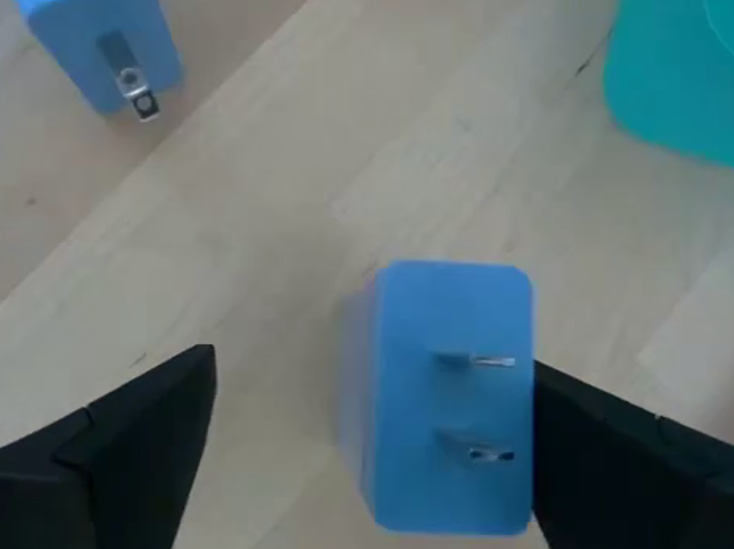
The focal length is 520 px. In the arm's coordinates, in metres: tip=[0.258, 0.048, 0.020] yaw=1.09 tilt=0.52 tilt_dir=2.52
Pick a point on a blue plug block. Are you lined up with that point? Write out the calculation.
Blue plug block: pixel (445, 397)
Where the gripper would land: (351, 369)
Offset right in the picture ≈ 0.012 m
Offset up in the picture ≈ -0.005 m
Picture right, in the arm's axes = (cos(yaw), sin(yaw)) = (cos(1.09), sin(1.09)) = (0.462, 0.887)
Picture up, in the arm's axes = (-sin(yaw), cos(yaw)) = (-0.887, 0.462)
Move = offset right × picture right + offset up × picture up = 0.012 × (0.462, 0.887) + (-0.005) × (-0.887, 0.462) = (0.010, 0.008) m
Goal = tip + move = (0.258, 0.048) + (0.010, 0.008) = (0.268, 0.056) m
Distance to move = √(0.010² + 0.008²) = 0.013 m
Lined up (within 0.02 m)? 0.013 < 0.02, so yes
